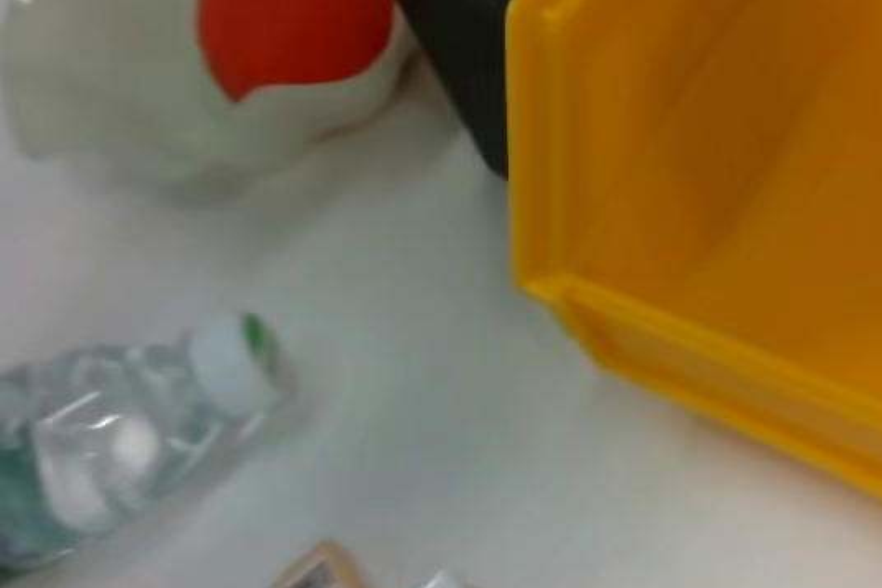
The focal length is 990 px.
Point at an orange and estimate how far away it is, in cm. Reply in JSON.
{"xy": [288, 12], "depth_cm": 36.2}
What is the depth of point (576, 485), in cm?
28.7
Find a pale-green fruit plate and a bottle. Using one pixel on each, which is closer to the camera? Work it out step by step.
Pale-green fruit plate: pixel (99, 68), depth ≈ 43.1 cm
Bottle: pixel (99, 440), depth ≈ 30.8 cm
Depths: 30.8 < 43.1
Answer: bottle
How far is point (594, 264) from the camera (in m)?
0.26
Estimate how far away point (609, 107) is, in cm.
23.6
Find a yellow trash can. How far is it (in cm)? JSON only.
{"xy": [790, 191], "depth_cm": 31.2}
